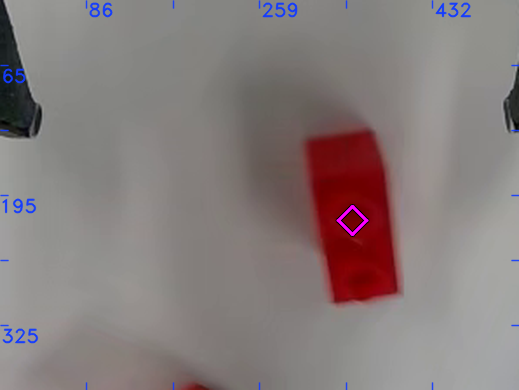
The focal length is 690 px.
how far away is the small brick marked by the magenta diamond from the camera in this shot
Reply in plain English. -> The small brick marked by the magenta diamond sits about 15.1 centimeters away.
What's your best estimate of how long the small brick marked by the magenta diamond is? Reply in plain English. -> Best guess, 3.9 centimeters.
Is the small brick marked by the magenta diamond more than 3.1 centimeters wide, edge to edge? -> no
